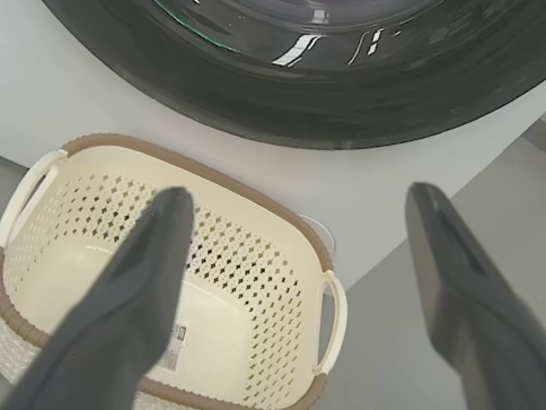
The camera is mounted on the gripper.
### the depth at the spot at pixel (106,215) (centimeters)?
Around 60.1 centimeters

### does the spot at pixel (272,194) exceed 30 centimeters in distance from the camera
Yes

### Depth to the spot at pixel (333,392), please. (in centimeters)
Around 65.8 centimeters

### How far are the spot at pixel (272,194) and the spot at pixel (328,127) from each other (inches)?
Around 5.9 inches

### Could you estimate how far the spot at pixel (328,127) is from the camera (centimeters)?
Around 46.6 centimeters

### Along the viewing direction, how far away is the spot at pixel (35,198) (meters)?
Around 0.474 meters

